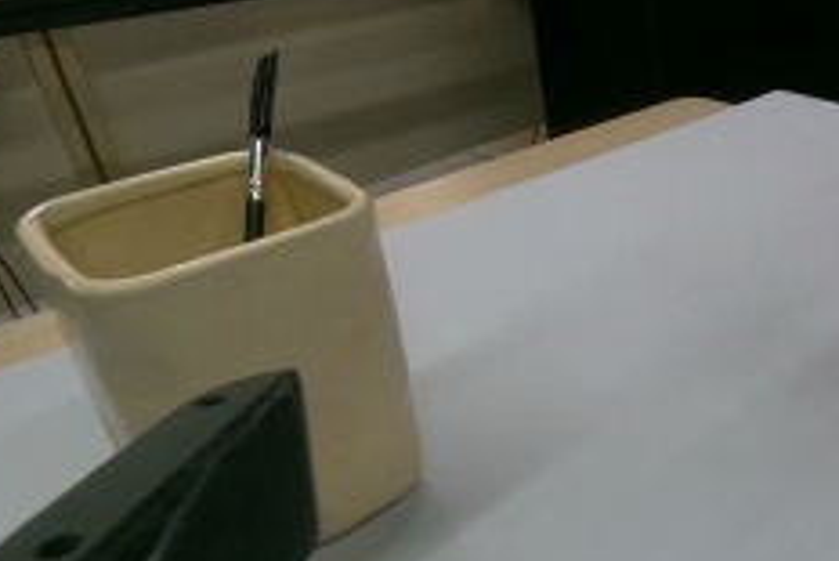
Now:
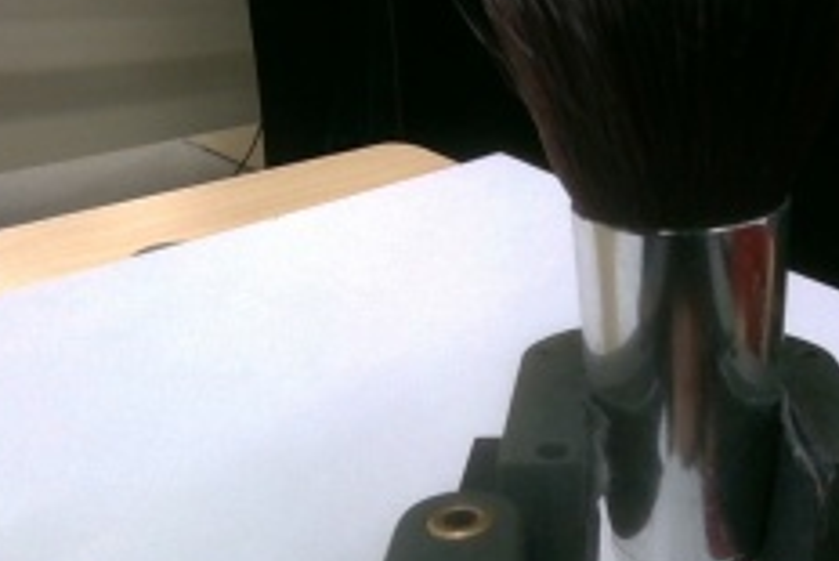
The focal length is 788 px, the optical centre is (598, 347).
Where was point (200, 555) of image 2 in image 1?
[621, 339]
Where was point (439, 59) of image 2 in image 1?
[694, 40]
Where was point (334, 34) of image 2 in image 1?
[601, 33]
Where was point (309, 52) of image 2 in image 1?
[581, 52]
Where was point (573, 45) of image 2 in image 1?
out of view
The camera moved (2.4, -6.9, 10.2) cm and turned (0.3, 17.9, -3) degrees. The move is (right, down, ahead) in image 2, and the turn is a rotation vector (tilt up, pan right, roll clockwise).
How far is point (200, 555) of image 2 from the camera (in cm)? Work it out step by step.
In image 1: (621, 339)
Lens distortion: small
Corrected for the turn = (621, 339) rotated by (-0.3, -17.9, 3) degrees = (369, 338)
Shift in y = 338 − 555 = -217 px
Pixels from centre = 338 − 347 = -9 px
Depth = (focal length × move down − pixels from centre × move ahead) ÷ shift = (788 × (-6.9) − (-9) × 10.2) ÷ (-217) = (-5437.2 − (-91.8)) ÷ (-217) = -5345.4 ÷ (-217) = 24.6 cm
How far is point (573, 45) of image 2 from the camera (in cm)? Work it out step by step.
In image 1: out of view, so can't triangulate
Estimated depth ≈ 6.6 cm
